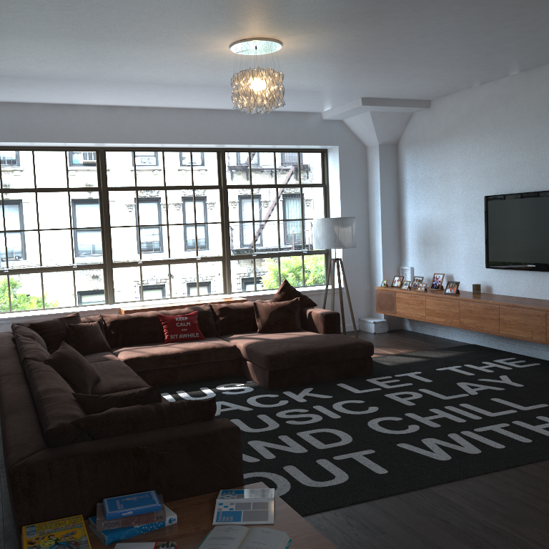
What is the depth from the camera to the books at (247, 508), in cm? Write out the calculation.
Edges: (214, 507), (273, 507)
Actual size parallel to the image plane ≈ 26.1 cm
Apparent size = 273 - 214 = 59 px
Focal length ≈ 630 px
Distance from the camera = focal length × actual size / apparent size = 630 × 26.1 / 59 = 278.7 cm
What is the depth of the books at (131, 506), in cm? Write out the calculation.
Edges: (104, 509), (158, 501)
Actual size parallel to the image plane ≈ 23.2 cm
Apparent size = √((158 - 104)² + (509 - 501)²) = 55 px
Distance from the camera = focal length × actual size / apparent size = 630 × 23.2 / 55 = 265.7 cm
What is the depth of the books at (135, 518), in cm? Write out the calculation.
Edges: (96, 517), (164, 507)
Actual size parallel to the image plane ≈ 29.1 cm
Apparent size = √((164 - 96)² + (517 - 507)²) = 69 px
Distance from the camera = focal length × actual size / apparent size = 630 × 29.1 / 69 = 265.7 cm
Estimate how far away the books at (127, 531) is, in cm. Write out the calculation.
Edges: (92, 530), (177, 518)
Actual size parallel to the image plane ≈ 36.1 cm
Apparent size = √((177 - 92)² + (530 - 518)²) = 86 px
Distance from the camera = focal length × actual size / apparent size = 630 × 36.1 / 86 = 264.5 cm
